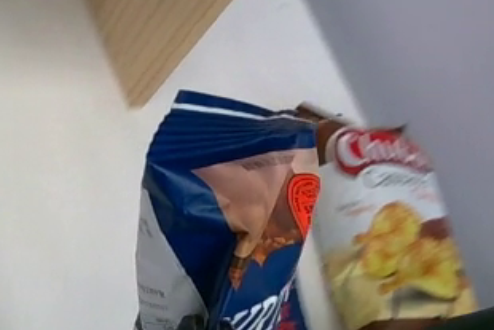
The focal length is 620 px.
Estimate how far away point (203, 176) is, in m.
0.14
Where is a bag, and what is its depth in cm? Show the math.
Position in the image: (392, 259)
Endpoints: (317, 242), (441, 201)
Apparent size = sqrt((441 - 317)^2 + (242 - 201)^2) = 131 px
True size: about 13.8 cm
Depth = focal length * true size / apparent size = 620 * 13.8 / 131 = 65.3 cm
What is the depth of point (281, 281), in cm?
15.2
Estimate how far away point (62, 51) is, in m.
0.55
